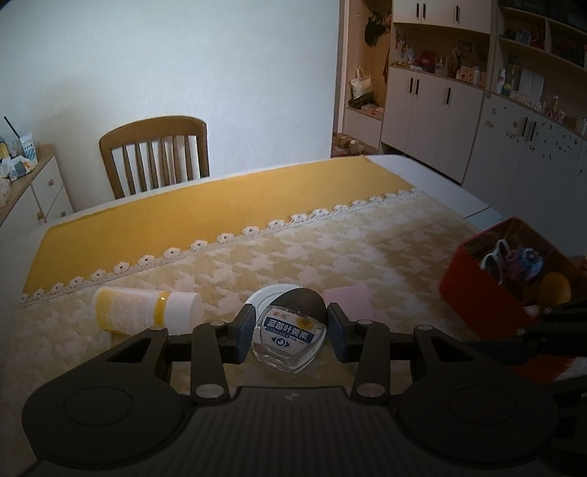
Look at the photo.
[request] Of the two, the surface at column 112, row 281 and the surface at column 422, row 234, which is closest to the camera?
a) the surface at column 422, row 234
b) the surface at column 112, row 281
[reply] b) the surface at column 112, row 281
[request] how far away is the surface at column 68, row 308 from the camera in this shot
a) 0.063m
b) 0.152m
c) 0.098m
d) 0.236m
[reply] d) 0.236m
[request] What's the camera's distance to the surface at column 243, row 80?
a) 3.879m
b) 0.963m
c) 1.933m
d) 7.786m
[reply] b) 0.963m
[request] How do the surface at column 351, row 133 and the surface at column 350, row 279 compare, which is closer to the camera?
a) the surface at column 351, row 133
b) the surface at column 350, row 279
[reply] b) the surface at column 350, row 279
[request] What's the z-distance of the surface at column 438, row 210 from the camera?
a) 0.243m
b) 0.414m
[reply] b) 0.414m
